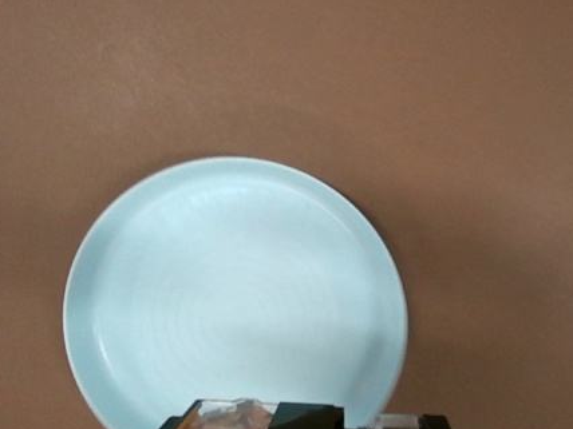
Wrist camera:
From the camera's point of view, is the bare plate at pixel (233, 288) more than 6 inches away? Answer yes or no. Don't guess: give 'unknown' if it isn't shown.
Yes
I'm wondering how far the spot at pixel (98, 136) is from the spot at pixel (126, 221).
1.9 inches
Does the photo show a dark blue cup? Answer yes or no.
No
